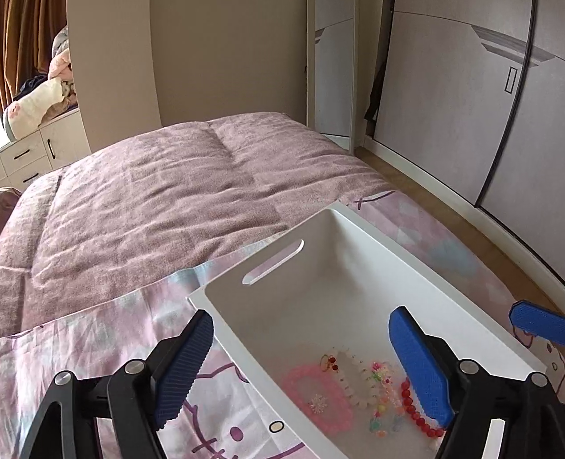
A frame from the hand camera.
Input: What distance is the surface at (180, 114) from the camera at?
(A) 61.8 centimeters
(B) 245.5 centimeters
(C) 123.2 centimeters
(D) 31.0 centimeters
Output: C
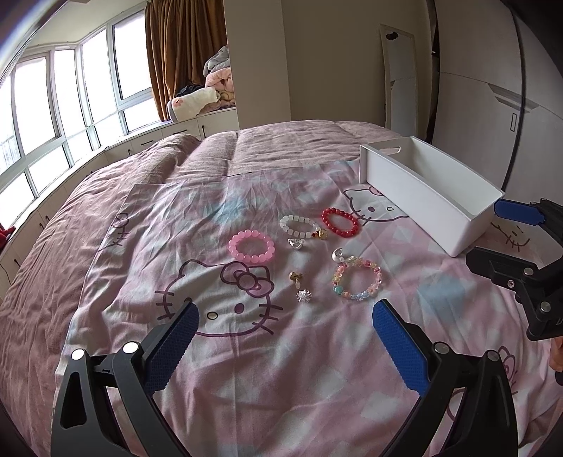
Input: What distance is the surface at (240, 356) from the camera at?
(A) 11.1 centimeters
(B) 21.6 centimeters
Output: B
